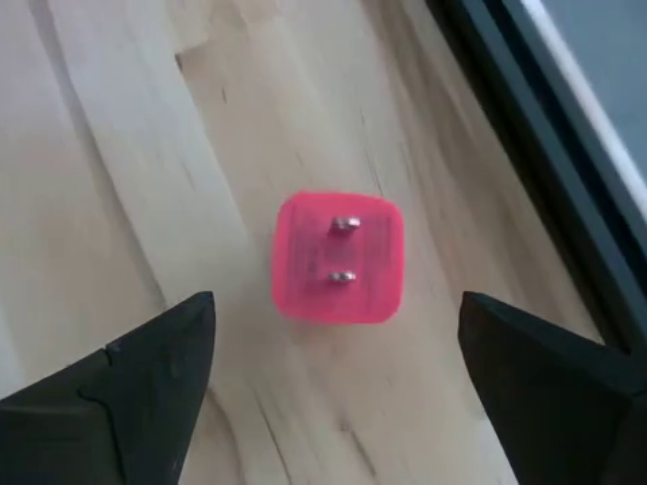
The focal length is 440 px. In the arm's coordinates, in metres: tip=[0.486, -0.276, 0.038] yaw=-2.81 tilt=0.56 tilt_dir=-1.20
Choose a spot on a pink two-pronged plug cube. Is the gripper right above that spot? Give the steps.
Pink two-pronged plug cube: at (336, 259)
Where the gripper would land: (347, 314)
Offset right in the picture ~ -0.003 m
Offset up in the picture ~ 0.014 m
Picture right, in the arm's axes = (cos(yaw), sin(yaw)) = (cos(-2.81), sin(-2.81)) = (-0.946, -0.326)
Picture up, in the arm's axes = (-sin(yaw), cos(yaw)) = (0.326, -0.946)
Move = offset right * picture right + offset up * picture up = -0.003 * (-0.946, -0.326) + 0.014 * (0.326, -0.946) = (0.007, -0.012) m
Goal = tip + move = (0.486, -0.276) + (0.007, -0.012) = (0.493, -0.288) m
Length of the move = sqrt(0.007**2 + (-0.012)**2) = 0.014 m
Lined up (within 0.02 m)? 0.014 < 0.02, so yes
